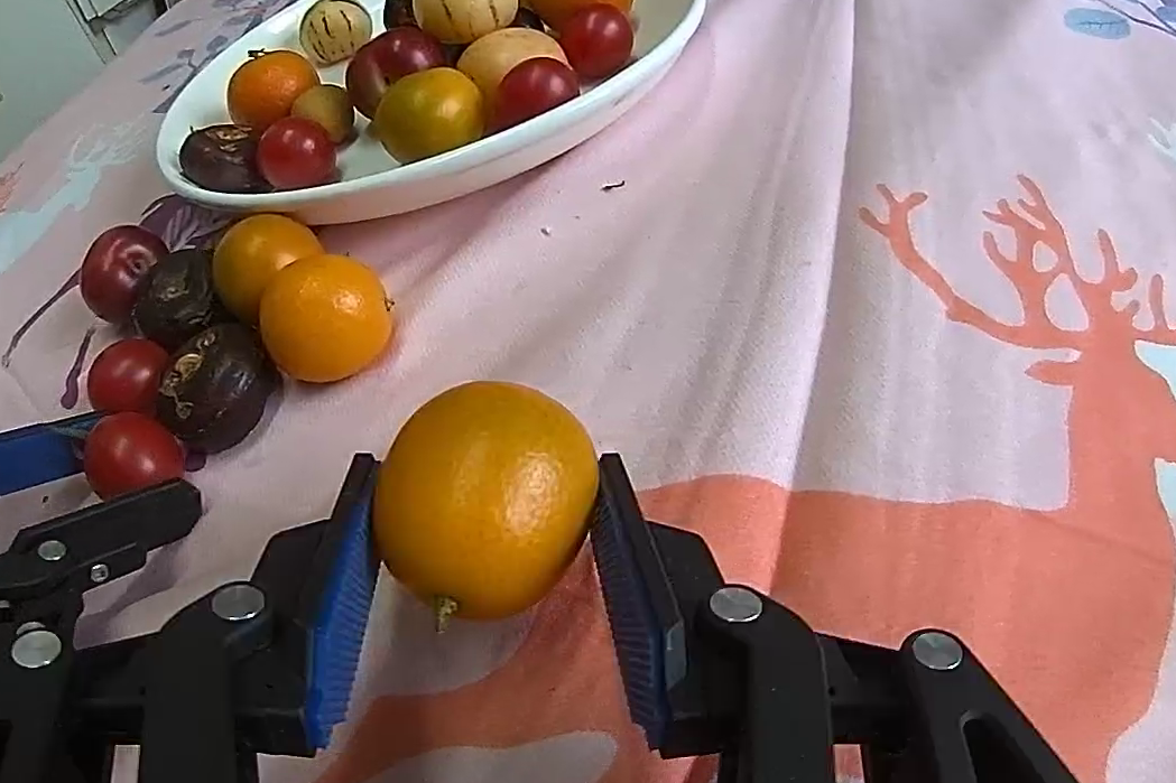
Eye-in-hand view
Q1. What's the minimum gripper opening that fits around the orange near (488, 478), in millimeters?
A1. 39 millimeters

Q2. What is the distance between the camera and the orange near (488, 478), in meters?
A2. 0.102 meters

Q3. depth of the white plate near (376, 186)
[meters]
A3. 0.202 meters

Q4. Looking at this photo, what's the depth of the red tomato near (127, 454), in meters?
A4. 0.166 meters

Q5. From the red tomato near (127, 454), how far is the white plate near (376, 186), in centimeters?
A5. 10.6 centimeters

